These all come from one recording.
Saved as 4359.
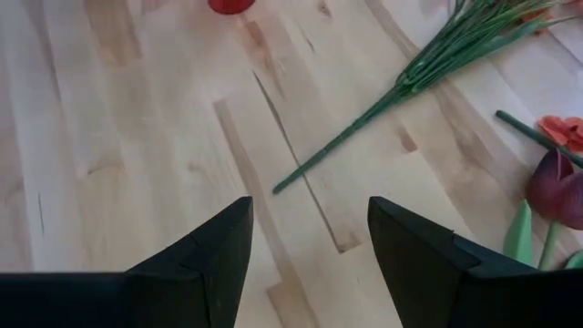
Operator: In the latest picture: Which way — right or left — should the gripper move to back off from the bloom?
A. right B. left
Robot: B
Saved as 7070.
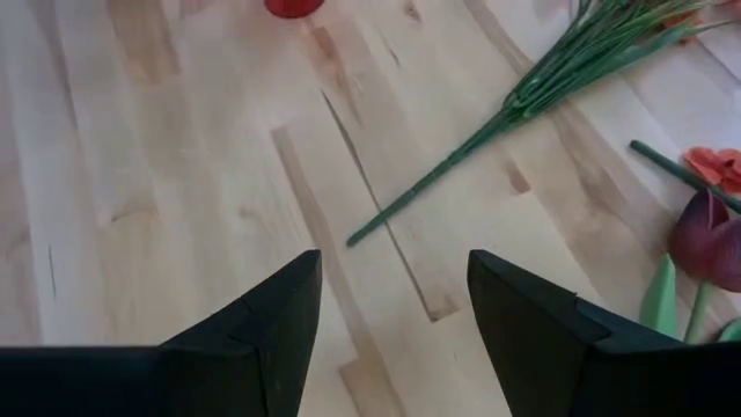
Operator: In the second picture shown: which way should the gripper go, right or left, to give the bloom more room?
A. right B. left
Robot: B
